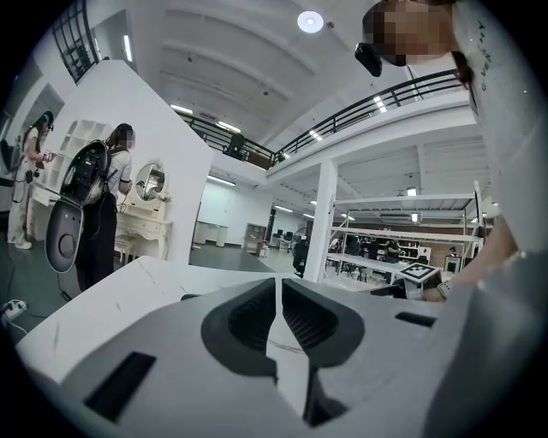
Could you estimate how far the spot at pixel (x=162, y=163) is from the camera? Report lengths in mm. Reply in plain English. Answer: The camera is separated from the spot at pixel (x=162, y=163) by 1478 mm.
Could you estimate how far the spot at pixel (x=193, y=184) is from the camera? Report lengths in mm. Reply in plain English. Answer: The camera is separated from the spot at pixel (x=193, y=184) by 1784 mm.
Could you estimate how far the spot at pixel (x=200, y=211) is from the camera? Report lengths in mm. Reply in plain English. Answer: The camera is separated from the spot at pixel (x=200, y=211) by 3996 mm.
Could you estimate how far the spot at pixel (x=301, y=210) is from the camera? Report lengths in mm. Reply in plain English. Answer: The camera is separated from the spot at pixel (x=301, y=210) by 5318 mm.
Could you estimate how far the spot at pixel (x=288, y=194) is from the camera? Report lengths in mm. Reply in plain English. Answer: The camera is separated from the spot at pixel (x=288, y=194) by 4983 mm.
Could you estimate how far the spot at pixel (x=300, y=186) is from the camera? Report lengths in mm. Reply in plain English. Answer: The camera is separated from the spot at pixel (x=300, y=186) by 4229 mm.
